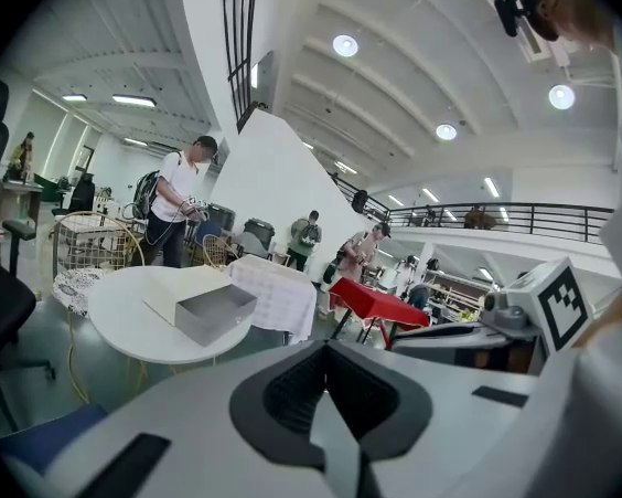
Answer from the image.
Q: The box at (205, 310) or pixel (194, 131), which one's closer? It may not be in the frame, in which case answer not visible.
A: the box at (205, 310)
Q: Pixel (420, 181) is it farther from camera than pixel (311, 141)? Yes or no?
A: no
